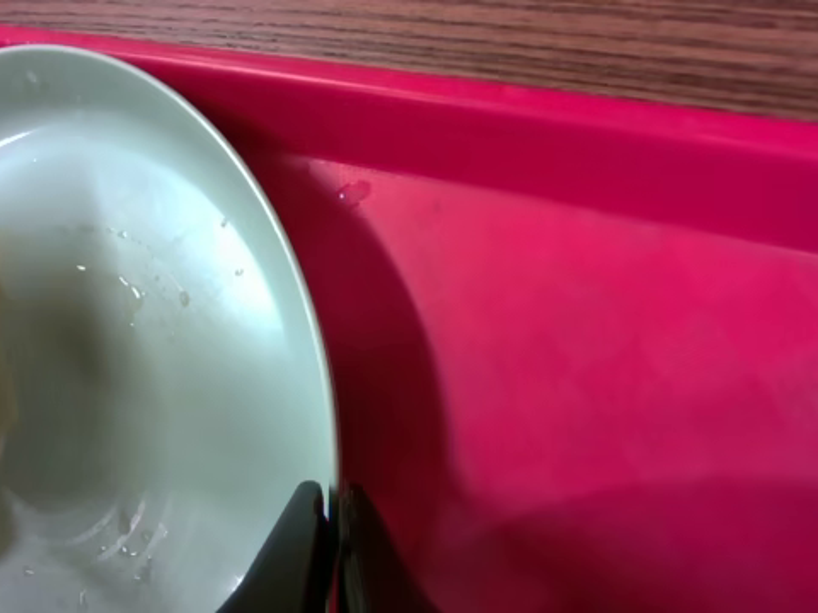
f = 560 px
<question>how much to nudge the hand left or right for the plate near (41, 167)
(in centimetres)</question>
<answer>left by 7.6</answer>
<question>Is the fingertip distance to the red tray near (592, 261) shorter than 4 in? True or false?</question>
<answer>true</answer>
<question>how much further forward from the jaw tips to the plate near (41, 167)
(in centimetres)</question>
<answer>7.4</answer>
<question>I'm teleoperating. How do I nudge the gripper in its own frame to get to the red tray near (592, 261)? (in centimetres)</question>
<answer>right by 4.8, up by 3.6, forward by 2.4</answer>
